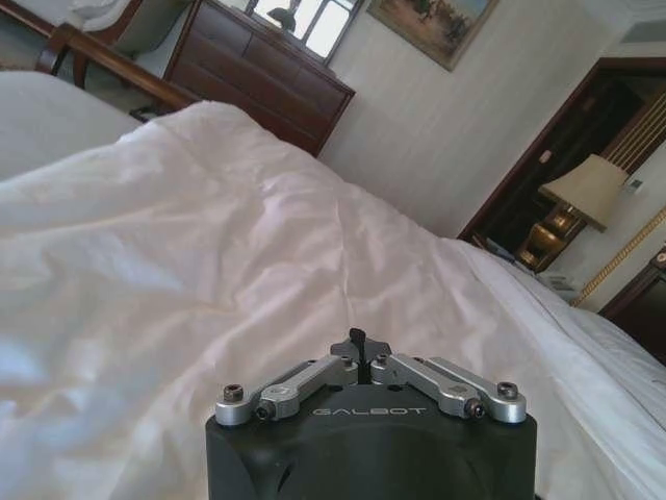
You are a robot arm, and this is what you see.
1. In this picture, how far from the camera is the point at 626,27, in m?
3.128
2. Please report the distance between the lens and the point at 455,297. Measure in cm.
110.1
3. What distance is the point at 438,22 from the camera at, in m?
3.091
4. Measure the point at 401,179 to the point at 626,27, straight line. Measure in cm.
203.3
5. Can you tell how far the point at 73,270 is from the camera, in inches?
15.8
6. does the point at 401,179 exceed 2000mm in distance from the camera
yep
